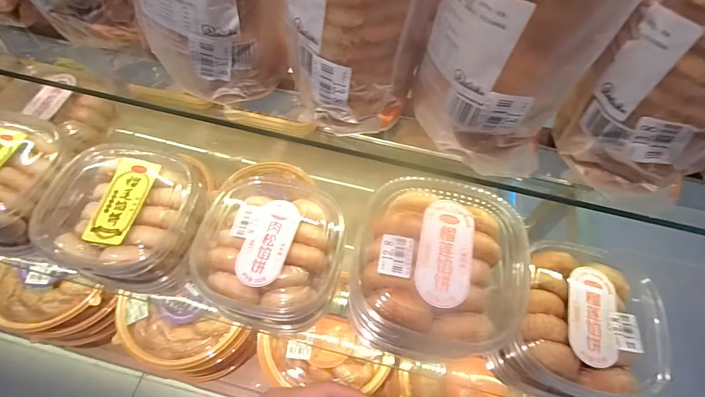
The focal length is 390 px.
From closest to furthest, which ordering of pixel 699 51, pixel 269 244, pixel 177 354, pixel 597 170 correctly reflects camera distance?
1. pixel 699 51
2. pixel 597 170
3. pixel 269 244
4. pixel 177 354

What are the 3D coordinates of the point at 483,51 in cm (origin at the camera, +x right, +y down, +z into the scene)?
(7.7, -8.6, 23.0)

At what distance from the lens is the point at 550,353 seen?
1.357ft

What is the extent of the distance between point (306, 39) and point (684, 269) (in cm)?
180.3

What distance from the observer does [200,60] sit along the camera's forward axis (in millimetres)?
297

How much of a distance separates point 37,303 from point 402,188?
0.71 m

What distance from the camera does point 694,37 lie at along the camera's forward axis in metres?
0.21

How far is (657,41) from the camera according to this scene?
0.22m

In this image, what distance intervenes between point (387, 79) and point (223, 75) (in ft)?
0.44

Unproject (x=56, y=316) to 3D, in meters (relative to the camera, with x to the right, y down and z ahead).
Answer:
(-0.535, 0.213, 0.706)

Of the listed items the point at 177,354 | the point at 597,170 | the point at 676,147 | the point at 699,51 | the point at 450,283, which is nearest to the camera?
the point at 699,51

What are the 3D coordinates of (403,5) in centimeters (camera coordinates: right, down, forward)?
(3.1, -11.6, 23.5)

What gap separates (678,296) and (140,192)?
75.45 inches

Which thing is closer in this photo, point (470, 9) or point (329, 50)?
point (470, 9)

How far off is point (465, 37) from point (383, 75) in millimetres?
62

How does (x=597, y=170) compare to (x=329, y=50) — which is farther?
(x=597, y=170)

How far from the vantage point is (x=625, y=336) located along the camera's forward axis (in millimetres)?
410

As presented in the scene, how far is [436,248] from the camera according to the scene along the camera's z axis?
37.4 centimetres

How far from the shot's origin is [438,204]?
15.59 inches

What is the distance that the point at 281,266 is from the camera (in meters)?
0.43

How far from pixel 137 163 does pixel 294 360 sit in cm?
40.4

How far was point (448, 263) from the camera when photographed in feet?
1.20

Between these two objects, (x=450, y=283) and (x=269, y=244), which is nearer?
(x=450, y=283)
